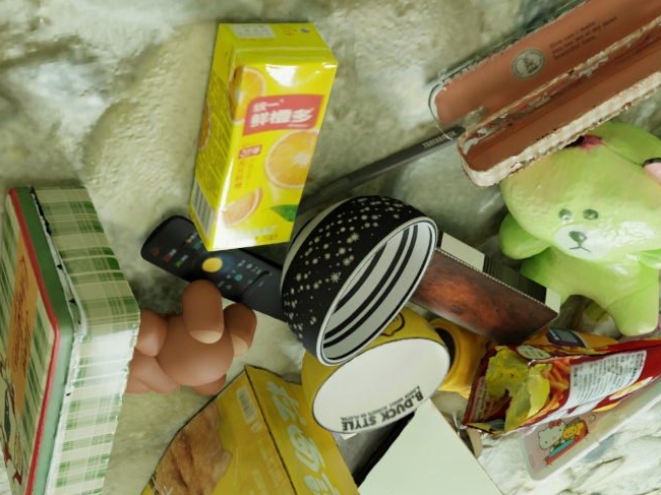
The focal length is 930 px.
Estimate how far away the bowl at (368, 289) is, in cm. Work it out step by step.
Endpoints: (418, 209), (305, 348)
Physical size ~ 12.1 cm
Size in the image = sqrt((418 - 305)**2 + (348 - 209)**2) = 179 px
Depth = focal length * physical size / size in the image = 930 * 12.1 / 179 = 62.9 cm
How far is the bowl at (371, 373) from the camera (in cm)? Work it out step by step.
Endpoints: (309, 405), (445, 344)
Physical size ~ 11.8 cm
Size in the image = sqrt((445 - 309)**2 + (405 - 344)**2) = 149 px
Depth = focal length * physical size / size in the image = 930 * 11.8 / 149 = 73.7 cm
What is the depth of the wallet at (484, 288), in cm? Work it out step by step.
Endpoints: (432, 257), (554, 319)
Physical size ~ 10.4 cm
Size in the image = sqrt((554 - 432)**2 + (319 - 257)**2) = 137 px
Depth = focal length * physical size / size in the image = 930 * 10.4 / 137 = 70.6 cm
